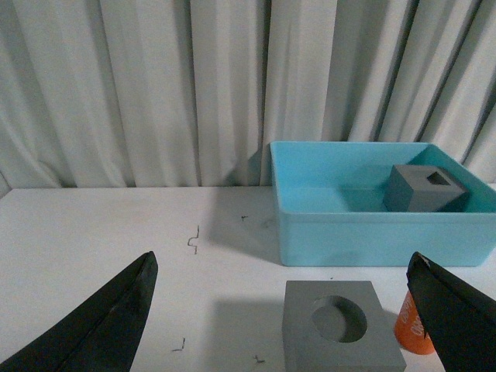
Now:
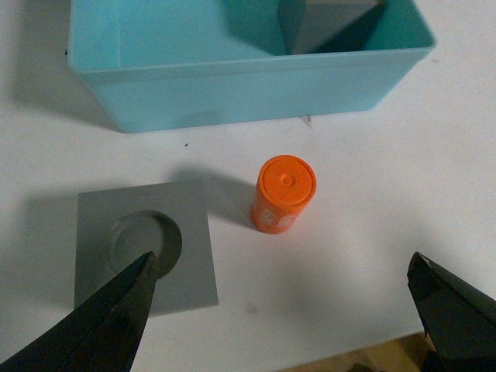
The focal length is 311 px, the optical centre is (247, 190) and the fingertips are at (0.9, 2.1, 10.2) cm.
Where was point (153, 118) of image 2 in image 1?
[313, 253]
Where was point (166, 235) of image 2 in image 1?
[346, 321]
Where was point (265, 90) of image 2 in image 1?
[396, 238]
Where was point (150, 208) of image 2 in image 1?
[338, 294]
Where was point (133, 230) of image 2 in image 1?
[324, 311]
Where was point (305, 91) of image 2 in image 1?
[425, 242]
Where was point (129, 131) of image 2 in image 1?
[289, 264]
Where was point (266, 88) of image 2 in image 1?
[397, 237]
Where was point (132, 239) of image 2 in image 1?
[324, 317]
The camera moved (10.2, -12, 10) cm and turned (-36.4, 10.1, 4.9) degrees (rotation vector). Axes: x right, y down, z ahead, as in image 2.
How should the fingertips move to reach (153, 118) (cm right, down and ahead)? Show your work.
Same point in image 1: (313, 253)
Lens distortion: small
Corrected for the turn = (313, 253) rotated by (36.4, -10.1, -4.9) degrees = (255, 42)
Parallax in x = 255 - 153 = 102 px
Pixels from centre = 255 - 247 = 8 px
Depth = (focal length * move right - pixels from centre * move ahead) / parallax = (311 * 10.2 - 8 * 10) / 102 = (3172.2 - 80) / 102 = 3092.2 / 102 = 30.3 cm
Right of the camera = (x - centre x) * depth / focal length = (153 - 247) * 30.3 / 311 = -9.2 cm
Down from the camera = (y - centre y) * depth / focal length = (118 - 190) * 30.3 / 311 = -7.0 cm
Offset = (right, down, depth) - fingertips = (-9.2, -7.0, 30.3) - (0.9, 2.1, 10.2) = (-10.1, -9.1, 20.1) cm
Would closing now pinch that exact spot? no
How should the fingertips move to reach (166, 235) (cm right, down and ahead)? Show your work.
Same point in image 1: (346, 321)
Lens distortion: small
Corrected for the turn = (346, 321) rotated by (36.4, -10.1, -4.9) degrees = (285, 108)
Parallax in y = 108 - 235 = -127 px
Pixels from centre = 108 - 190 = -82 px
Depth = (focal length * move down - pixels from centre * move ahead) / parallax = (311 * (-12) - (-82) * 10) / (-127) = (-3732 - (-820)) / (-127) = -2912 / (-127) = 22.9 cm
Right of the camera = (x - centre x) * depth / focal length = (166 - 247) * 22.9 / 311 = -6.0 cm
Down from the camera = (y - centre y) * depth / focal length = (235 - 190) * 22.9 / 311 = 3.3 cm
Offset = (right, down, depth) - fingertips = (-6.0, 3.3, 22.9) - (0.9, 2.1, 10.2) = (-6.9, 1.2, 12.7) cm
Would closing now pinch that exact spot? no
